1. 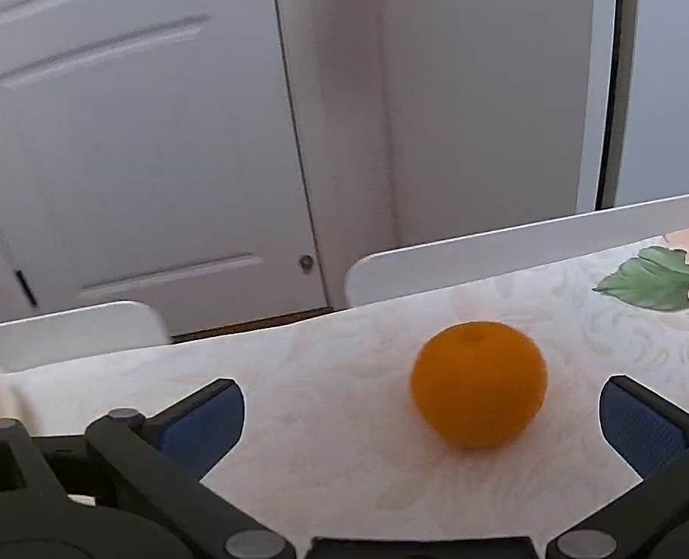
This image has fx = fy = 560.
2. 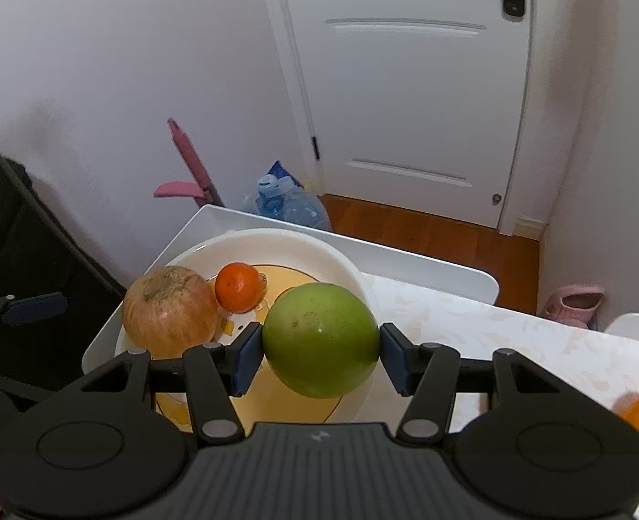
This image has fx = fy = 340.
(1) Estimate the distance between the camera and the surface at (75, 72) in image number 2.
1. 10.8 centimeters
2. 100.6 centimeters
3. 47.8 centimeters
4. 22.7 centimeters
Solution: 3
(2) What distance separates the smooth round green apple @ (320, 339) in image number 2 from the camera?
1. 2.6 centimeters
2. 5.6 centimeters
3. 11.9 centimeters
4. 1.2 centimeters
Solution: 3
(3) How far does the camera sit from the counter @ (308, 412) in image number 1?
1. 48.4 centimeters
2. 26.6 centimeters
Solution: 2
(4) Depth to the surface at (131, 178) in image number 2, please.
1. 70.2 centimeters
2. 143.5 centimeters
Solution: 1
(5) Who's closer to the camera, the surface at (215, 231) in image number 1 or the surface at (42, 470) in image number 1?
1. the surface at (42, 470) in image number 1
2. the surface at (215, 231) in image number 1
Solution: 1
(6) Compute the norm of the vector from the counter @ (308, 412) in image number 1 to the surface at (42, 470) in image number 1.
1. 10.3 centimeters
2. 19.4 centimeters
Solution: 2
